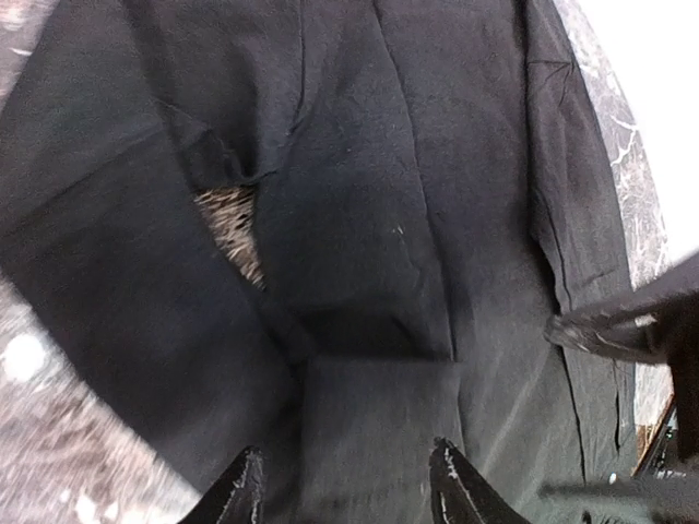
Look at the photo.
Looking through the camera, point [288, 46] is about sixteen centimetres away.
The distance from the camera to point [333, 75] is seventeen centimetres.
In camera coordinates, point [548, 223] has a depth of twenty-two centimetres.
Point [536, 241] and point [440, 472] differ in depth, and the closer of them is point [440, 472].
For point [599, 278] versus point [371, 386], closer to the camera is point [371, 386].
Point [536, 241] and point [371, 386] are sixteen centimetres apart.
